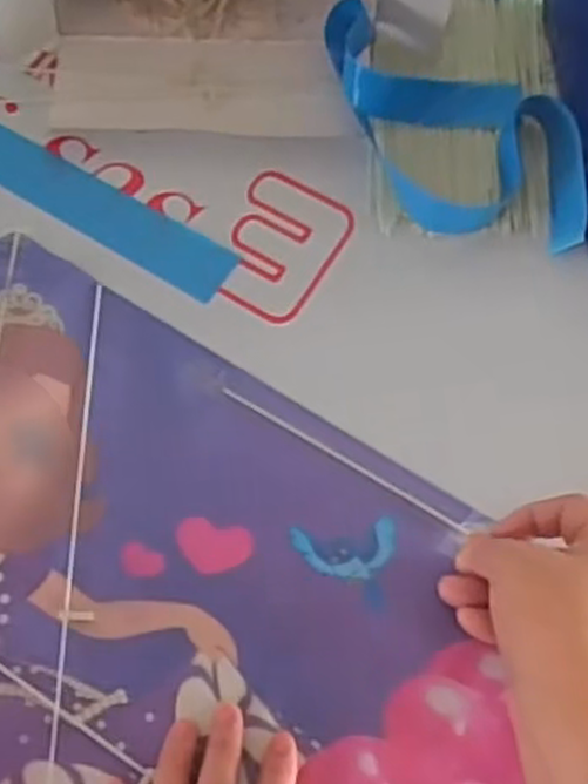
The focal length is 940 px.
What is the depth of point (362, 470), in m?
0.50
